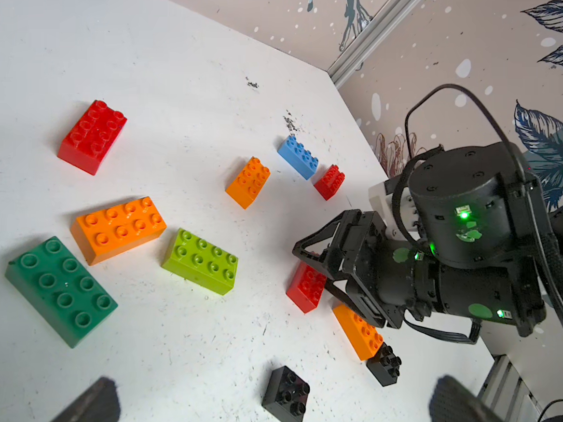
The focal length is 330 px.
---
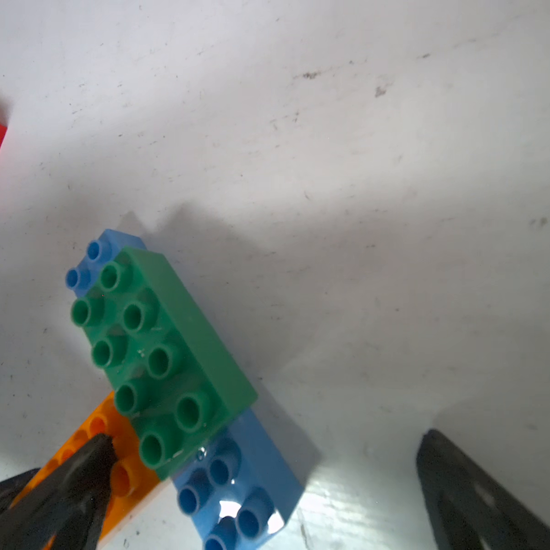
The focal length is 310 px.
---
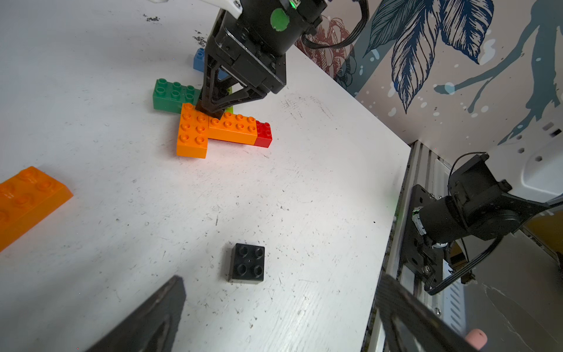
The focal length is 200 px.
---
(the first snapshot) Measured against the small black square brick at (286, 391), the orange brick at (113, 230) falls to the left in the image.
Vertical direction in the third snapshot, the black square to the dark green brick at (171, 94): up.
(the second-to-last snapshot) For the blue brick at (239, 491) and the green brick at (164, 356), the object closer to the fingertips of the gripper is the blue brick.
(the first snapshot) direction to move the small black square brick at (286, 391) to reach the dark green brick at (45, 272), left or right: left
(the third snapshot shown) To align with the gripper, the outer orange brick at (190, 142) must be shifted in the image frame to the right.
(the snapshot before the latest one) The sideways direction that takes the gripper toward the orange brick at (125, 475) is left.
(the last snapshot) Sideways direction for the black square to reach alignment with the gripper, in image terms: right.
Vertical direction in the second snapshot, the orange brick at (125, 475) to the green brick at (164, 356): up.
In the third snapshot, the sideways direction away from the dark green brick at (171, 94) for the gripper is right.
